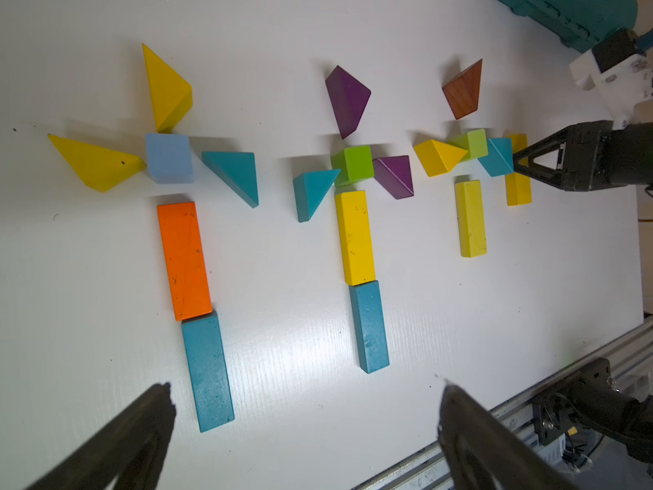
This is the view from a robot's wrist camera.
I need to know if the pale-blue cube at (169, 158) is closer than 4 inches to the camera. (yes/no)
no
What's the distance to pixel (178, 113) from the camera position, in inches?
Its depth is about 8.2 inches.
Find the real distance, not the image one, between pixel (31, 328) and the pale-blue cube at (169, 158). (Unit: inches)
It's about 6.1 inches.
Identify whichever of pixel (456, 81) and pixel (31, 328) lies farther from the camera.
Pixel (456, 81) sits farther back.
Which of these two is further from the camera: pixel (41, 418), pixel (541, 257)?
Pixel (541, 257) is more distant.
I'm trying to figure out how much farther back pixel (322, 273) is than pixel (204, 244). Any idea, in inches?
It's 2.0 inches deeper.
